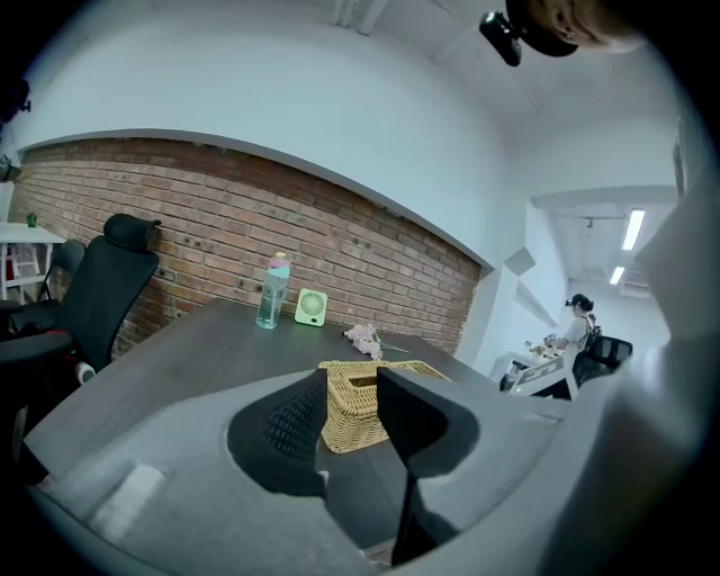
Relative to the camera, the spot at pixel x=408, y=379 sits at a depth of 9.0 centimetres.
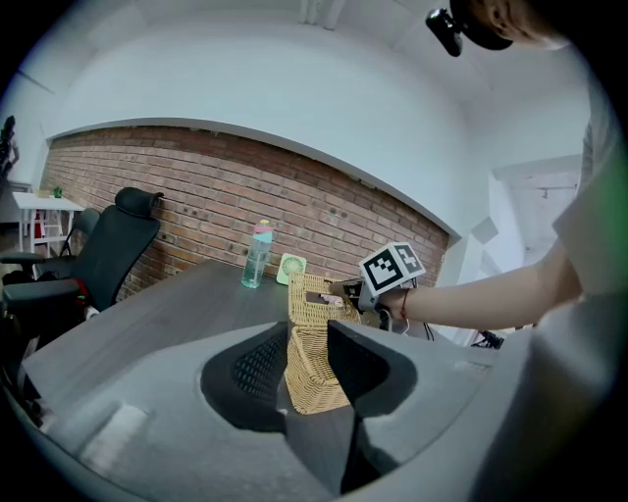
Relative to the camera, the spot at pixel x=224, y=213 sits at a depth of 70.5 centimetres.
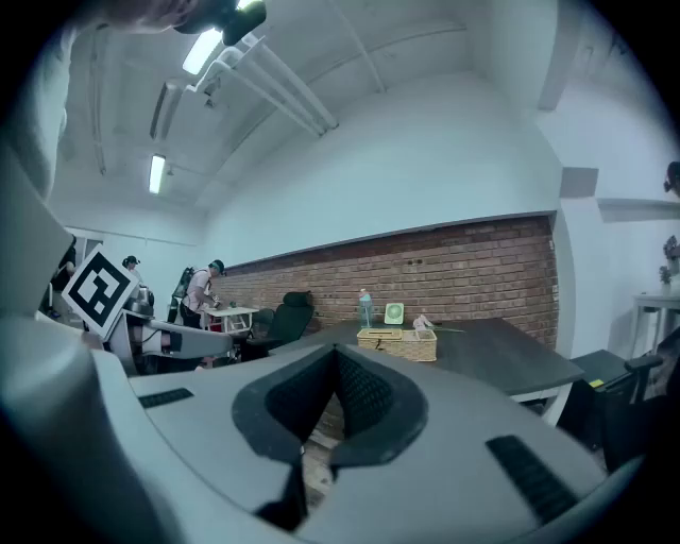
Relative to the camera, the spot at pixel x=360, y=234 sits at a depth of 124.9 centimetres.
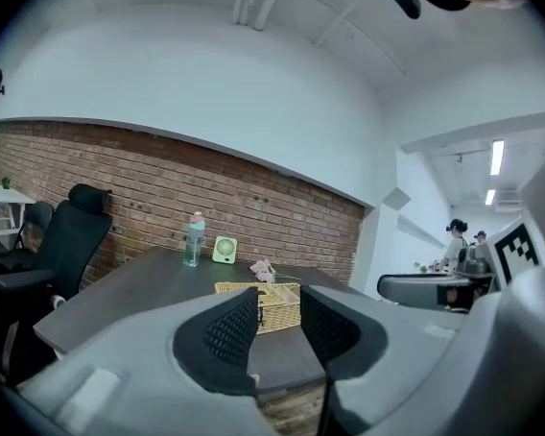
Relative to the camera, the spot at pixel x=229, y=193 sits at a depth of 94.1 centimetres.
